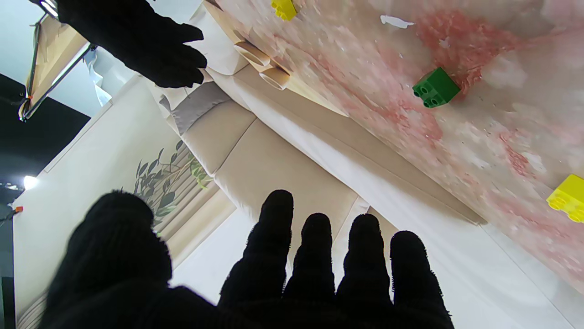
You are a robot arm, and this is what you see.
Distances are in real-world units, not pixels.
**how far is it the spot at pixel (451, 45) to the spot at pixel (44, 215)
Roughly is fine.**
49 inches

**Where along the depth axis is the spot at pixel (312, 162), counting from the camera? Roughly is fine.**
24 inches

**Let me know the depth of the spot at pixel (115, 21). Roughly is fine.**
9 inches

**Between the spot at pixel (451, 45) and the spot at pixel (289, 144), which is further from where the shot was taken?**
the spot at pixel (289, 144)

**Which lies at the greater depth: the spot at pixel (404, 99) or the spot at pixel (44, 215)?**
the spot at pixel (44, 215)

